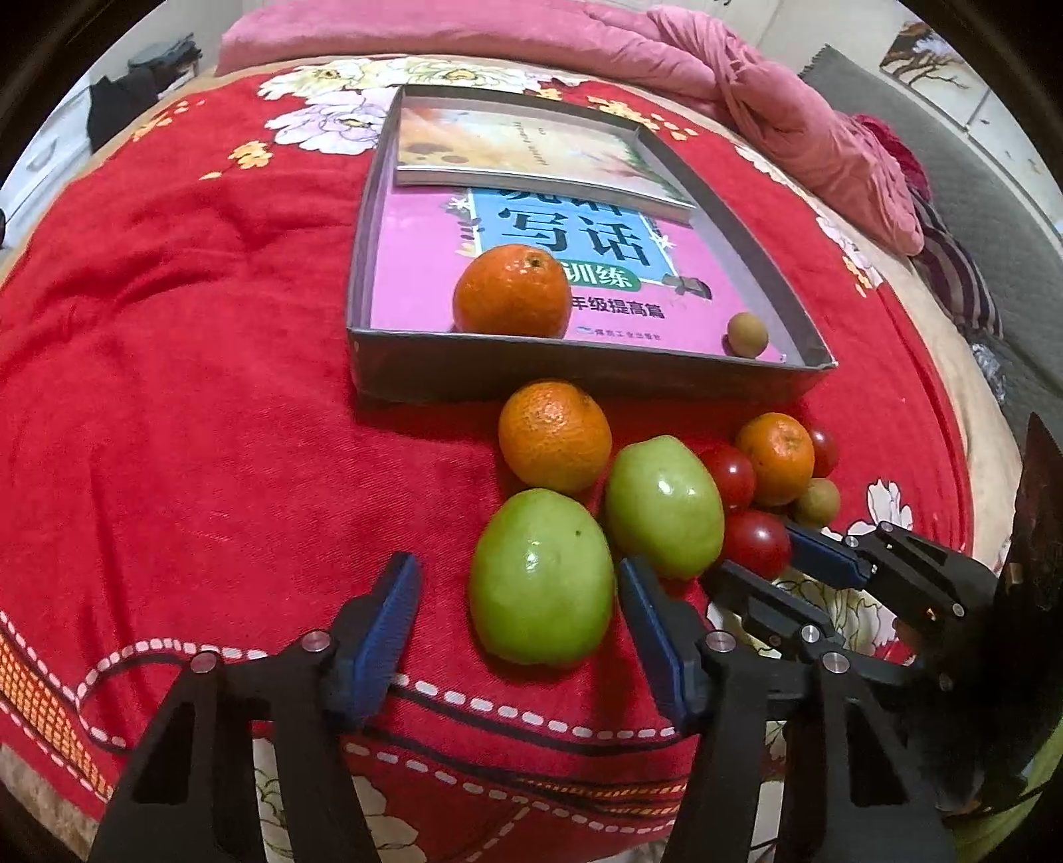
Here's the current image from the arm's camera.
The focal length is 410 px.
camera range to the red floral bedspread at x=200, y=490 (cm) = 10.3
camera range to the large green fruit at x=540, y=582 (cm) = 10.2
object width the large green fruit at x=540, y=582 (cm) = 4.0
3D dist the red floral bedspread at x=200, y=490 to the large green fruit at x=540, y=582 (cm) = 11.1
